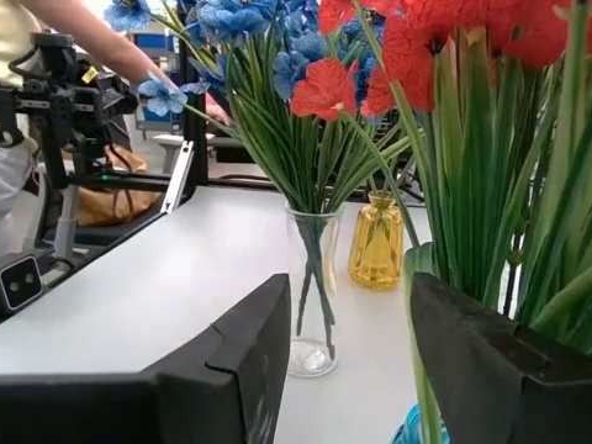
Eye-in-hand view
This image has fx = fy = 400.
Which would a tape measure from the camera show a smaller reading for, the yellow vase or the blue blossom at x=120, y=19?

the blue blossom

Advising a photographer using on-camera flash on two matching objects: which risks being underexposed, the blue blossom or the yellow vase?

the yellow vase

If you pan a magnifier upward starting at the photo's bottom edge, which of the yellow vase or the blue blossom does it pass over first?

the yellow vase

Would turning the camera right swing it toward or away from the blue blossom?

away from

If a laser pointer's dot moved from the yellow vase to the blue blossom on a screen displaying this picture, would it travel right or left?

left

